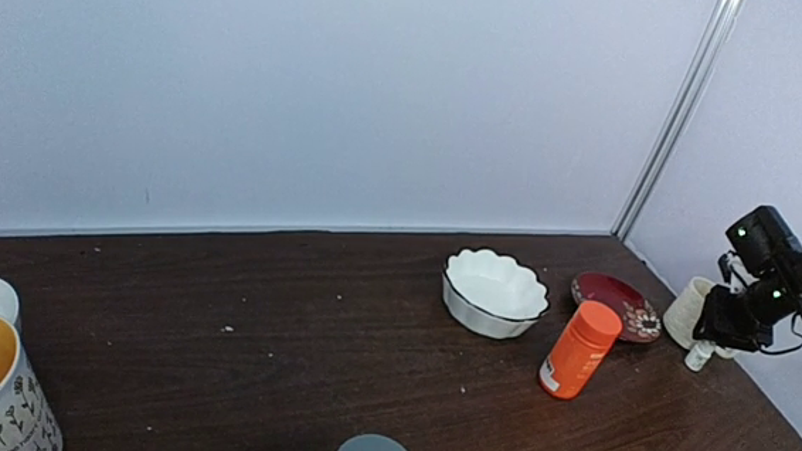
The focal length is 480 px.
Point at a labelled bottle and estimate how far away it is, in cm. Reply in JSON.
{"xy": [591, 333], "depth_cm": 46.1}
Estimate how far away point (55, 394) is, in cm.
32.8
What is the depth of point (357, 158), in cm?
63.6
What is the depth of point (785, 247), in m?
0.434
